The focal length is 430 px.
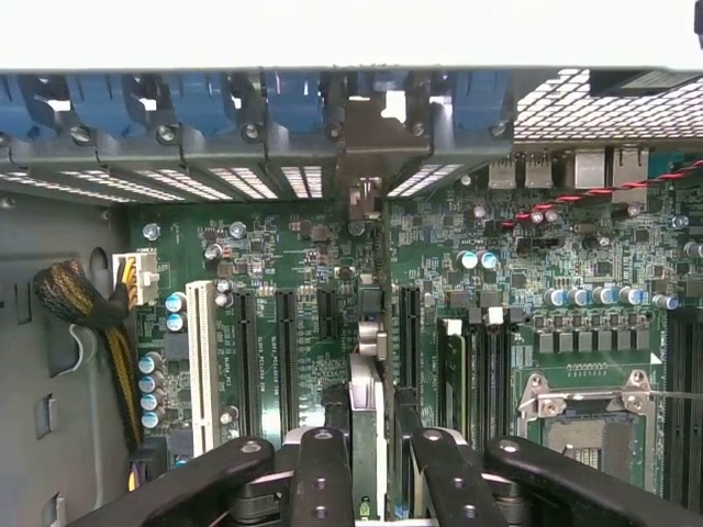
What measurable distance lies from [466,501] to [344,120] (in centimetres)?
8.6

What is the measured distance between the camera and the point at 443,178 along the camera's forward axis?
0.493 feet

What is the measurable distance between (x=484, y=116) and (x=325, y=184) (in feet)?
0.247

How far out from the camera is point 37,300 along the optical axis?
6.04 inches

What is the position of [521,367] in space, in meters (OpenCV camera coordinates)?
(0.089, 0.051, 0.224)

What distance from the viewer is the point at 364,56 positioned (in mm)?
65

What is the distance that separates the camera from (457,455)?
0.316 ft

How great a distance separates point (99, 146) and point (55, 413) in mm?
114

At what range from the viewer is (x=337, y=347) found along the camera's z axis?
219 mm

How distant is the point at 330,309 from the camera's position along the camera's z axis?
0.688ft

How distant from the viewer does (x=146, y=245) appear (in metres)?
0.211

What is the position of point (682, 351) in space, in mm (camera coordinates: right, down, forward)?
(176, 44, 226)

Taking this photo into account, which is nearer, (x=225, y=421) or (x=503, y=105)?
(x=503, y=105)

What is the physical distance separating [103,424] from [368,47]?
203 millimetres

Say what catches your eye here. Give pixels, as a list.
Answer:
- gpu (369, 385)

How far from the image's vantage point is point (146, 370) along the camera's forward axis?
0.207 meters

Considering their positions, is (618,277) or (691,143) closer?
(691,143)

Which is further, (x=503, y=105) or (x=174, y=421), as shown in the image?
(x=174, y=421)
